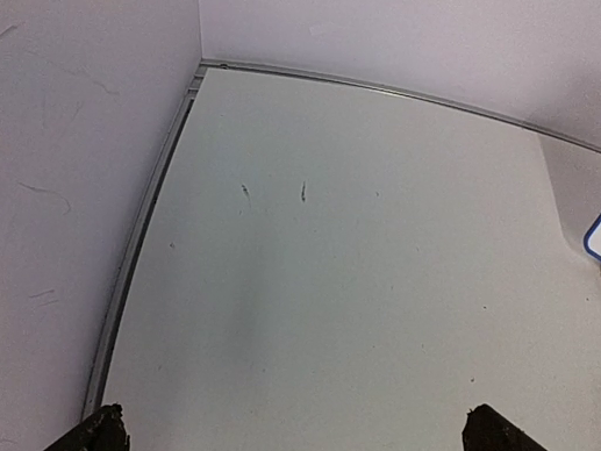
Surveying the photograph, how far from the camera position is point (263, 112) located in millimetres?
485

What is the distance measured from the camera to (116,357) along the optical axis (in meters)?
0.321

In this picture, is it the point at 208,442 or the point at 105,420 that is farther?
the point at 208,442

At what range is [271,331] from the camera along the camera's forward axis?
0.351m

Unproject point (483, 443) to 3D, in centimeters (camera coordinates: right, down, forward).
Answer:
(4.6, 5.4, 8.2)

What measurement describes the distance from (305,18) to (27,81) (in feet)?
1.267

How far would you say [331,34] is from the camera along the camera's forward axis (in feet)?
1.628

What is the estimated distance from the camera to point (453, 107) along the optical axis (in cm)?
55.5

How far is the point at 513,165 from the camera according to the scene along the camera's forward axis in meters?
0.492

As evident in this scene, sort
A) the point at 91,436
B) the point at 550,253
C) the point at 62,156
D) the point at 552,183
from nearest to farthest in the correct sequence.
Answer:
the point at 91,436
the point at 62,156
the point at 550,253
the point at 552,183

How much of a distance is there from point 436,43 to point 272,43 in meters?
0.228

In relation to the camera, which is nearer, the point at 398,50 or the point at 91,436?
the point at 91,436

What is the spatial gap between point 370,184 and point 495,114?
0.289m

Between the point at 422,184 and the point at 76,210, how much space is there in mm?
369

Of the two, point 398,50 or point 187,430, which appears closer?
point 187,430

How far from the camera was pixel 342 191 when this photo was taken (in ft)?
1.431

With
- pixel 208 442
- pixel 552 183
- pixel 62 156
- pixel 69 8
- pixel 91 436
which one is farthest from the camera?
pixel 552 183

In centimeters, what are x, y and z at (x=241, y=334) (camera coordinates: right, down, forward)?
(-5.4, 9.8, 34.7)

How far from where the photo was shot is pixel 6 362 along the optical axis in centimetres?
19.6

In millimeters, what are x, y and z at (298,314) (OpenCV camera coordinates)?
(-2, 83, 362)

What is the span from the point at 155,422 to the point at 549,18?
2.126 ft

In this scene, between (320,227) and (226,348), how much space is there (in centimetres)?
15.6

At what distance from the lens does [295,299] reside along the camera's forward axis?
1.209ft
